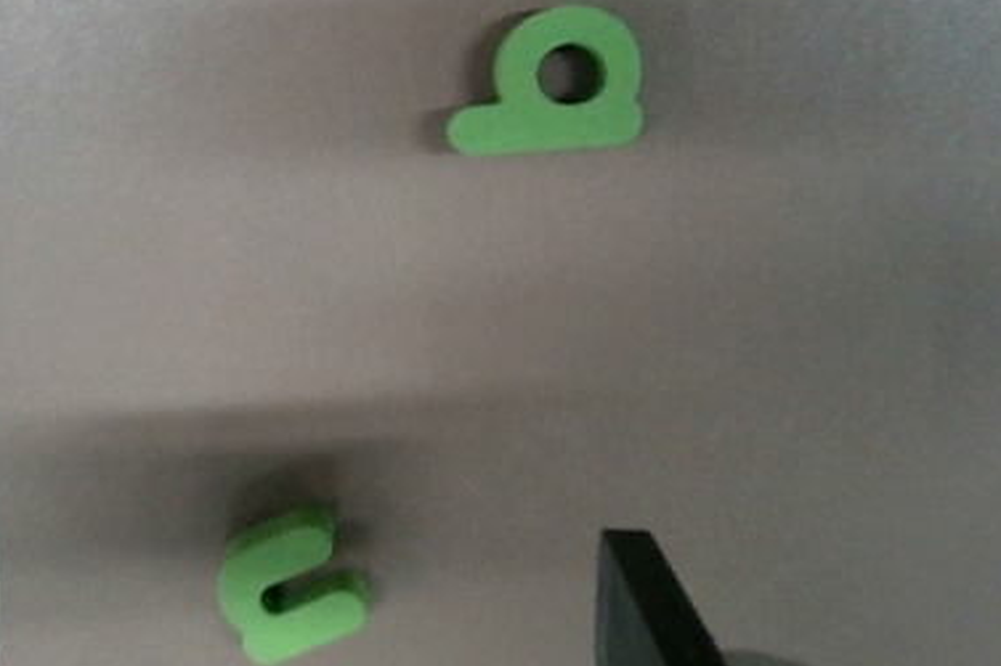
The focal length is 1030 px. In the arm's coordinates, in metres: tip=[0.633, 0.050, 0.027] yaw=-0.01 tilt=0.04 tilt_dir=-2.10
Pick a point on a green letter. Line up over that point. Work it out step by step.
Green letter: at (288, 582)
Going straight down, the gripper lands at: (307, 514)
Gap right in the picture ≈ -0.004 m
Gap up in the picture ≈ -0.017 m
Picture right, in the arm's axes = (cos(yaw), sin(yaw)) = (cos(-0.01), sin(-0.01)) = (1.000, -0.010)
Picture up, in the arm's axes = (-sin(yaw), cos(yaw)) = (0.010, 1.000)
Move = gap right × picture right + gap up × picture up = -0.004 × (1.000, -0.010) + (-0.017) × (0.010, 1.000) = (-0.004, -0.017) m
Goal = tip + move = (0.633, 0.050) + (-0.004, -0.017) = (0.629, 0.033) m
Distance to move = √((-0.004)² + (-0.017)²) = 0.017 m
Lined up before moving (within 0.02 m)? 0.017 < 0.02, so yes
